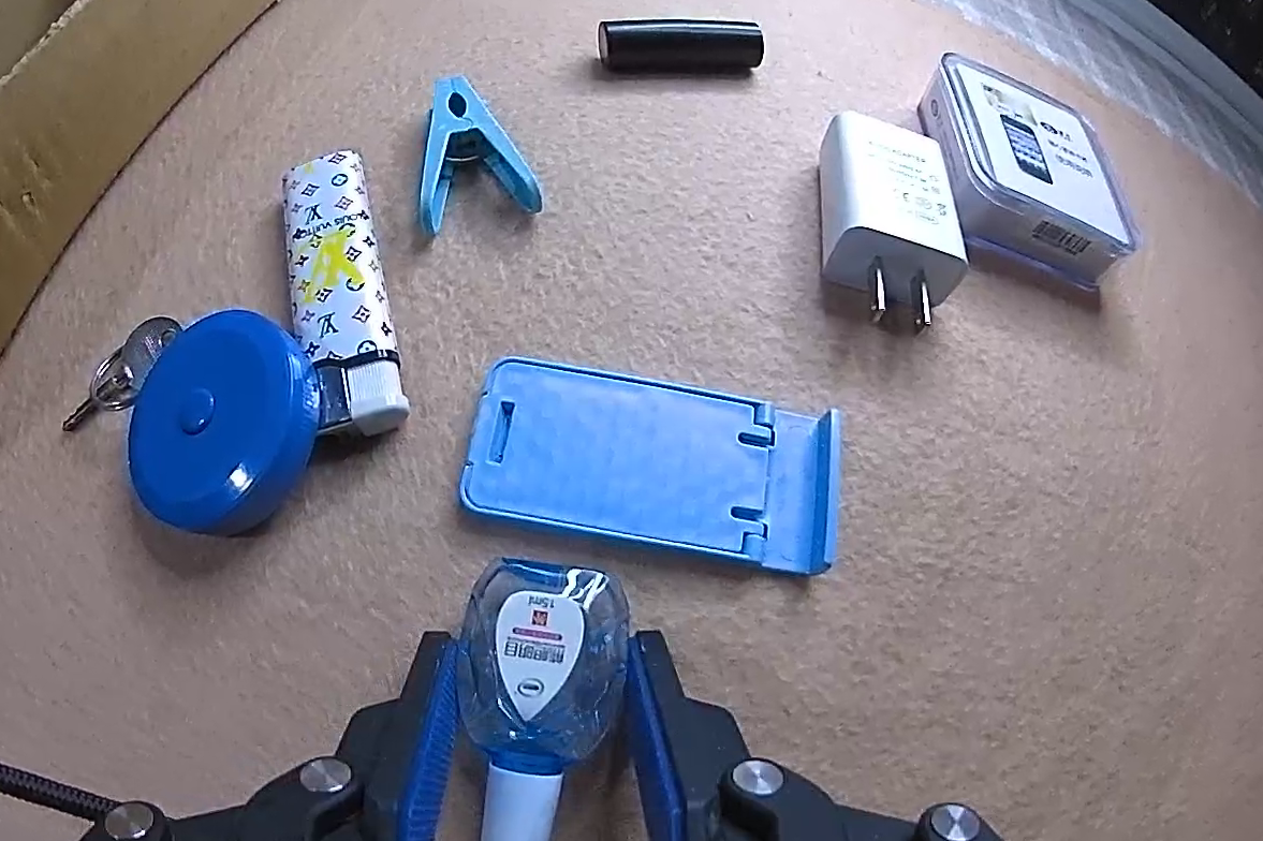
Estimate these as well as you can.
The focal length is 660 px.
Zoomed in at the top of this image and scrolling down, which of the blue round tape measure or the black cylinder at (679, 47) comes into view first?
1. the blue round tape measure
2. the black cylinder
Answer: 2
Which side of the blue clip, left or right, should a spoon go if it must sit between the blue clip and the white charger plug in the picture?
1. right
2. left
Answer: 1
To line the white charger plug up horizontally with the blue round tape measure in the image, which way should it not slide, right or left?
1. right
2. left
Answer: 1
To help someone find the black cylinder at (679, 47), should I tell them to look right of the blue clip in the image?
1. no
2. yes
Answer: 2
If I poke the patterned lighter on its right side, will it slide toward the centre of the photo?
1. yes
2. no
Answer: 2
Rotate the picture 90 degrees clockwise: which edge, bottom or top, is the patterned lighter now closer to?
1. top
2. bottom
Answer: 1
